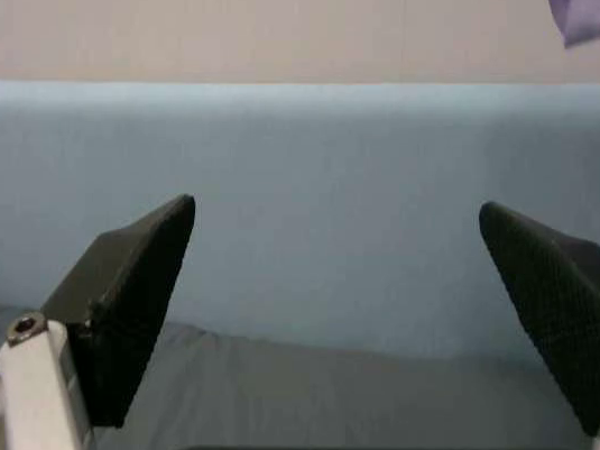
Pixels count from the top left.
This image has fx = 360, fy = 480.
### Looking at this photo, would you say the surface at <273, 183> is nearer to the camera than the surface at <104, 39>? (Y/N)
Y

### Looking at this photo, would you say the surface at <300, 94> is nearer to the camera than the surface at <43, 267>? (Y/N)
Y

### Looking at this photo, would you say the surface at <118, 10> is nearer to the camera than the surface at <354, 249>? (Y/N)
N

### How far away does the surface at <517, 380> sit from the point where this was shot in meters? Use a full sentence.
The depth at the surface at <517, 380> is 0.592 meters.

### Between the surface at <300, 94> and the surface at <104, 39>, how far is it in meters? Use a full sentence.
Going straight from the surface at <104, 39> to the surface at <300, 94> covers 0.487 meters.

